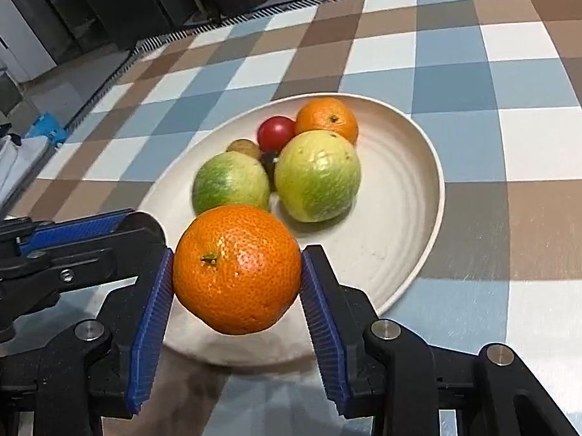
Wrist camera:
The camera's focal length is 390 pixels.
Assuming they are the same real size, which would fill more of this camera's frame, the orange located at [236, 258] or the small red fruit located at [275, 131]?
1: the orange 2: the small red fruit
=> 1
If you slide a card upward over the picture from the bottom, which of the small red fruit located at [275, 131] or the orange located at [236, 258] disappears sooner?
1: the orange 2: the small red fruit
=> 1
